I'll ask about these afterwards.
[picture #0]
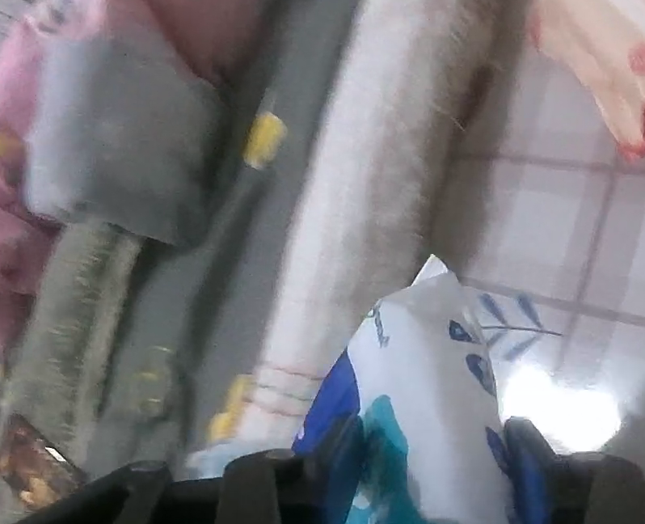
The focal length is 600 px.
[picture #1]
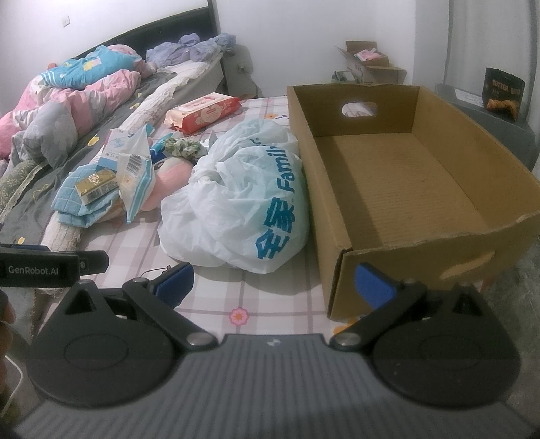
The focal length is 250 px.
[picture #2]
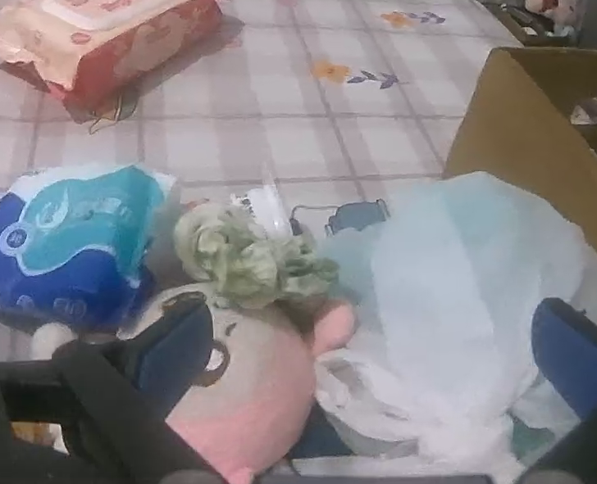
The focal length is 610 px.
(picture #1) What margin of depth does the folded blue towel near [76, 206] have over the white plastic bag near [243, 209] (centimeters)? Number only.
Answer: 10.4
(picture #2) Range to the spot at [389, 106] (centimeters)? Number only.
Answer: 49.7
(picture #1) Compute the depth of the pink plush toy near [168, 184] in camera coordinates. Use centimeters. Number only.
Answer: 33.9
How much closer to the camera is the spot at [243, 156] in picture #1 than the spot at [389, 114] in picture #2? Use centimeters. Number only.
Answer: 21.7
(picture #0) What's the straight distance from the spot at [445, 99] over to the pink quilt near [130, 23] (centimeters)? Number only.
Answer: 33.6
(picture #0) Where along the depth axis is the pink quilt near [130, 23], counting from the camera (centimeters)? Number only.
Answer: 50.7
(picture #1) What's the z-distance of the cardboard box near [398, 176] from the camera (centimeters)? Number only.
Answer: 38.6
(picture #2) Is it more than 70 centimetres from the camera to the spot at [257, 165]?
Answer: No
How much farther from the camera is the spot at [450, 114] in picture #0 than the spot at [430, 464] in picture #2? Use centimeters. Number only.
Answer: 11.4
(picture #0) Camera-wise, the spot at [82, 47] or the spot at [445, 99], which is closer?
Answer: spot at [445, 99]
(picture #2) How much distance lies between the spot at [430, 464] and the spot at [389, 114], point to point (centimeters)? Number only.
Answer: 33.6
